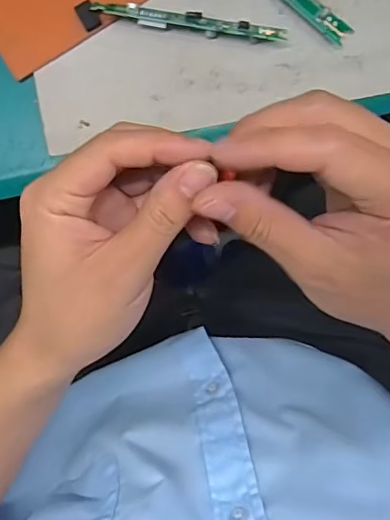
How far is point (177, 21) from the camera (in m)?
0.286
